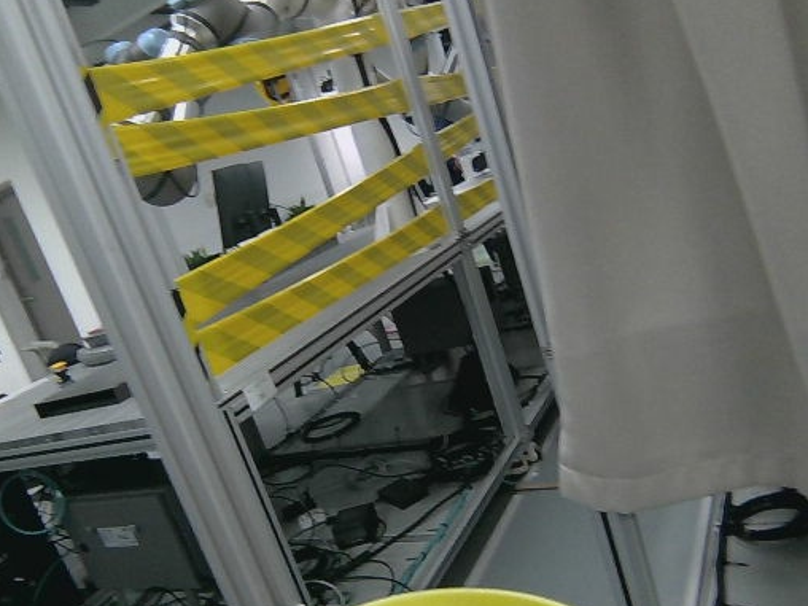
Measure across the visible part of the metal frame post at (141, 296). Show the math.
Physical span: about 4.1 cm
Opposite edges: (102, 314), (170, 284)
Span in the image = sqrt((170 - 102)^2 + (314 - 284)^2) = 74 px
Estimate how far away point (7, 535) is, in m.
2.11
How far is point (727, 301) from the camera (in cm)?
86.3
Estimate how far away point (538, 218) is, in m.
0.89
